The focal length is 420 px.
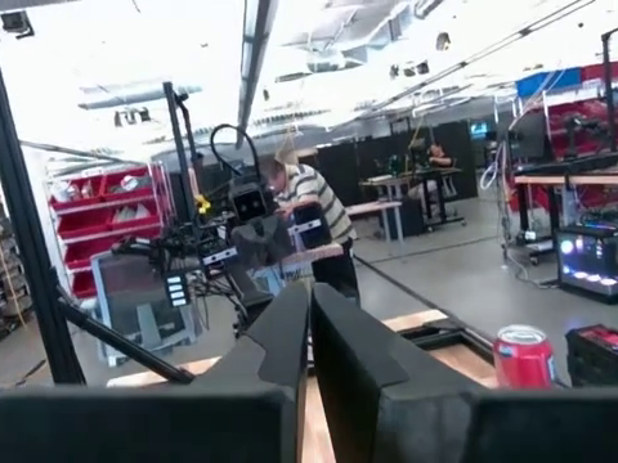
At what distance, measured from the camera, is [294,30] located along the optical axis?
455.6cm

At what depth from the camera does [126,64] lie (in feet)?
13.711

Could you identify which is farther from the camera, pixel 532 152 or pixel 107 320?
pixel 532 152

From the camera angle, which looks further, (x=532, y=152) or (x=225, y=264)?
(x=532, y=152)

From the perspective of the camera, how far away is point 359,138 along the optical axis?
558.8cm

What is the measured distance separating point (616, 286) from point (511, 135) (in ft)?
5.612

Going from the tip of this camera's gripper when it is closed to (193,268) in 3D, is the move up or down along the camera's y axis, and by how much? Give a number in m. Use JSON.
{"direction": "down", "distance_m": 0.192}

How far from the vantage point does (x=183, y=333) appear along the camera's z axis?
246.1 cm

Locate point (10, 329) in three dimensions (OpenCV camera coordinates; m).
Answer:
(-3.595, 1.191, 4.703)

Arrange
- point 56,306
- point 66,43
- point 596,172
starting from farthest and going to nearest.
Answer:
point 66,43, point 596,172, point 56,306

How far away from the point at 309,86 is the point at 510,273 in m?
3.124

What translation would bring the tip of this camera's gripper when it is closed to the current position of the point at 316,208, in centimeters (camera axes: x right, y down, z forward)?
(0.8, -5.0, 48.7)

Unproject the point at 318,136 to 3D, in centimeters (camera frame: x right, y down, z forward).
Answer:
(11.2, -122.8, 543.6)

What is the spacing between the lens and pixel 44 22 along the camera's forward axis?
316.2cm

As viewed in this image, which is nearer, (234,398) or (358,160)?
(234,398)

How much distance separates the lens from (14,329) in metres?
4.720

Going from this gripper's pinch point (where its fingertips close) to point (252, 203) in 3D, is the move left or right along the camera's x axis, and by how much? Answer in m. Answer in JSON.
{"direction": "left", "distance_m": 0.082}

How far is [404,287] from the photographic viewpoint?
4.254 meters

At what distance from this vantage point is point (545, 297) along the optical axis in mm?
3474

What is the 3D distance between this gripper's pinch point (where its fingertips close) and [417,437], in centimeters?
6.2

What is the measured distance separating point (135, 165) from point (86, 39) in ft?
4.990

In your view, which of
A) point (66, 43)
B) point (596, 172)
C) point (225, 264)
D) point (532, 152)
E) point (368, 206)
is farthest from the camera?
point (368, 206)

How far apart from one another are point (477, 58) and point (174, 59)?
347.5 cm

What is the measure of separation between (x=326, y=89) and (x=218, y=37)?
67.75 inches

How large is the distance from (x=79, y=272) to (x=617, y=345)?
4.760 meters

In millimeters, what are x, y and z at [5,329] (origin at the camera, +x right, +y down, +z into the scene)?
(-3585, 1167, 4604)

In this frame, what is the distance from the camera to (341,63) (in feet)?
17.098
